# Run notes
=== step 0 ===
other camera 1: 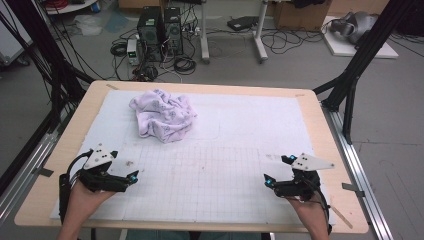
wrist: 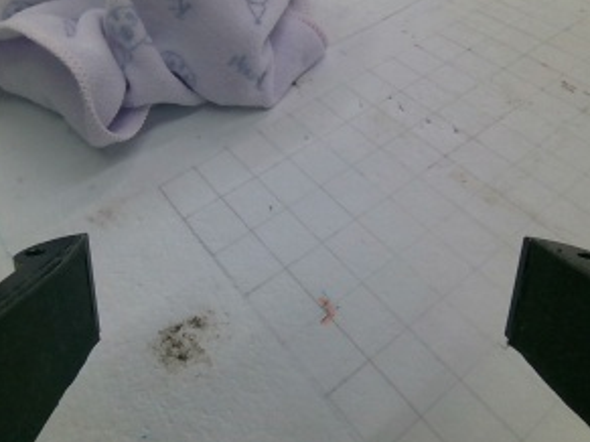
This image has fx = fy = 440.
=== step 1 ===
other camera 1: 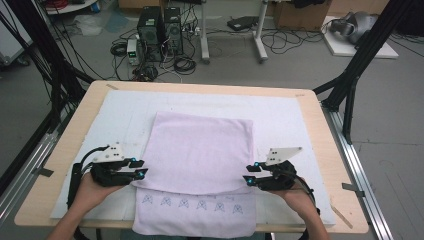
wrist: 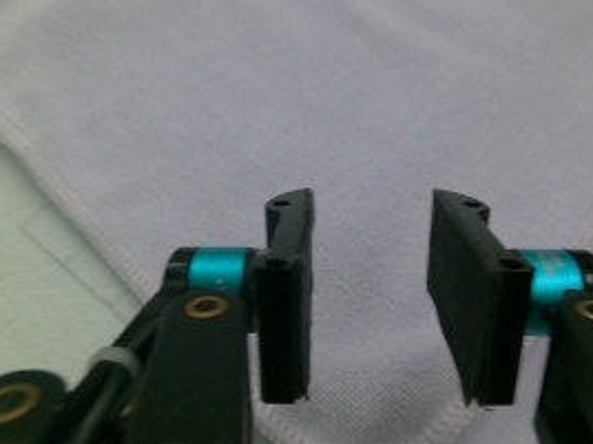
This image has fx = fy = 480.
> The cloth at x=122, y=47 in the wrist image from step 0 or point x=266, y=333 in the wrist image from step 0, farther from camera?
cloth at x=122, y=47 in the wrist image from step 0
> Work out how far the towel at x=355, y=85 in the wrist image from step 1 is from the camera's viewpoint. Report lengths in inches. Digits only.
8.5
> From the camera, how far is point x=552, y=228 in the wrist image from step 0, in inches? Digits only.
7.7
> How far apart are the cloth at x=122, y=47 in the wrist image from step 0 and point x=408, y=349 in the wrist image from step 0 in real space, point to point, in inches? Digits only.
7.2
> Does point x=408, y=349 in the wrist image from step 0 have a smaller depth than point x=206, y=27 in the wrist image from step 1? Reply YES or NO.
YES.
